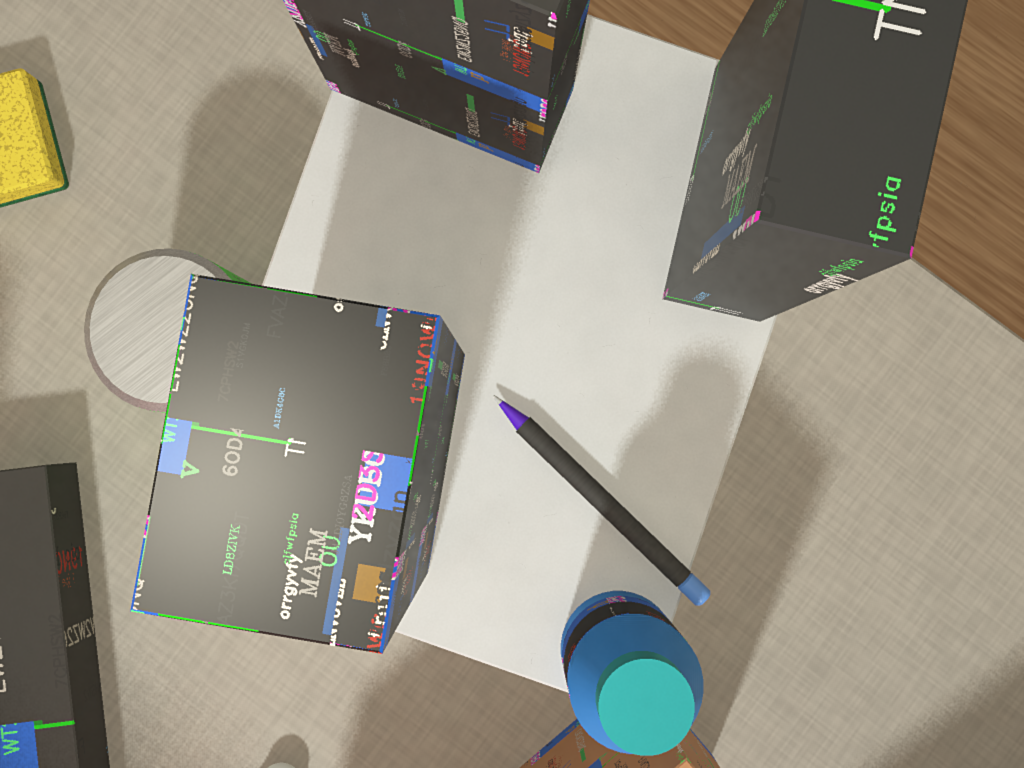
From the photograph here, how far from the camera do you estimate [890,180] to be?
28.4cm

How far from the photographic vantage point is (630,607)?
41.1 cm

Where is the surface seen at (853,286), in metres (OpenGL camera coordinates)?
(0.186, 0.053, -0.625)

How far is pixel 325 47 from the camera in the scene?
1.310ft

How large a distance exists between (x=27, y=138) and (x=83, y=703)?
0.295 m

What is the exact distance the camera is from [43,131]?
0.608m

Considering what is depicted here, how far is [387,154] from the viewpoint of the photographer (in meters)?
0.460

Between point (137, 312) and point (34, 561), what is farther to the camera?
point (34, 561)

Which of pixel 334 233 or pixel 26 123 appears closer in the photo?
pixel 334 233

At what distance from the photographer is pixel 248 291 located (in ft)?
0.964

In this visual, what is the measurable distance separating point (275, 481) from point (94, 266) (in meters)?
0.383

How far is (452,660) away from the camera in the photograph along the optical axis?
2.027 ft

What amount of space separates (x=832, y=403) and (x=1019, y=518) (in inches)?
4.65

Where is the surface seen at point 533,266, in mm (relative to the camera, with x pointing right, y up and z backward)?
(9, 47, -458)

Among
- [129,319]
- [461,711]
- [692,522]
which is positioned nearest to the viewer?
[692,522]

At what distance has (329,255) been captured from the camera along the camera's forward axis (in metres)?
0.458

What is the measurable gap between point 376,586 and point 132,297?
0.907 ft
